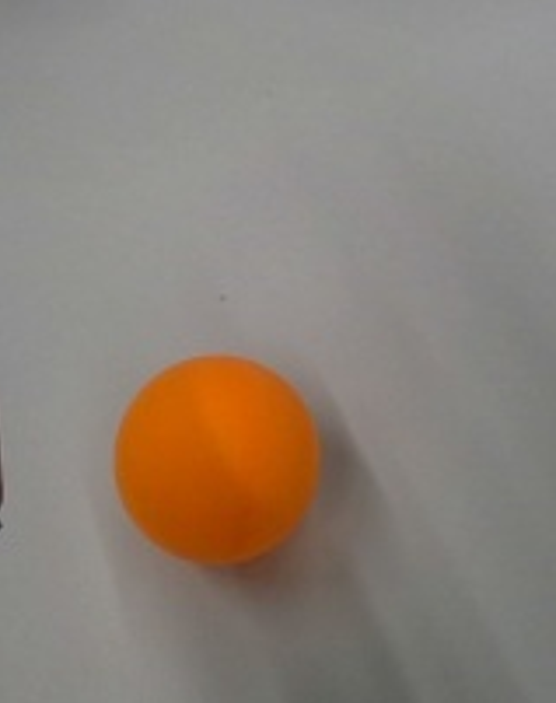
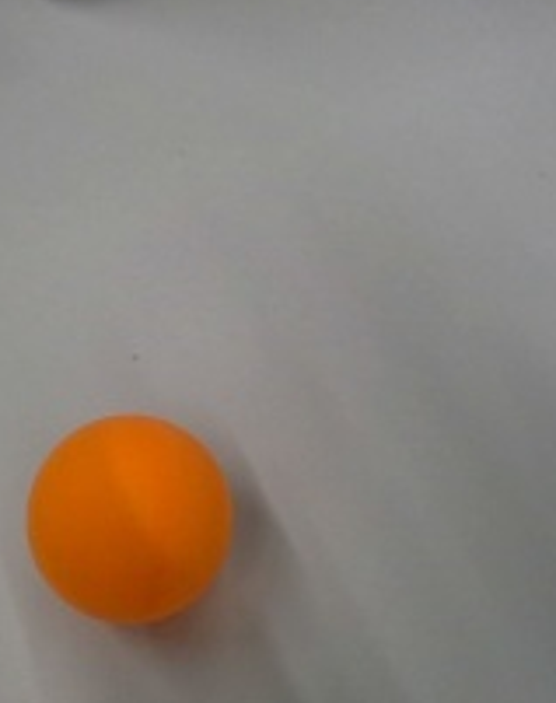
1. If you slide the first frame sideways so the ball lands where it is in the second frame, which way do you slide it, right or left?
left
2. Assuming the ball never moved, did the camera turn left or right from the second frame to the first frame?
left
